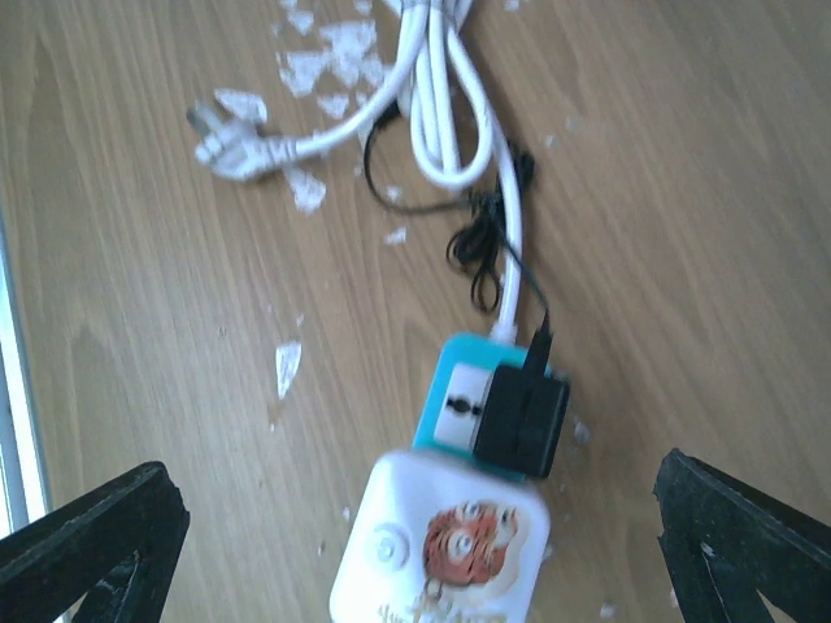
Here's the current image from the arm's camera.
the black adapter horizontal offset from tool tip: right 4 cm
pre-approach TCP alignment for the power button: left 1 cm, down 6 cm
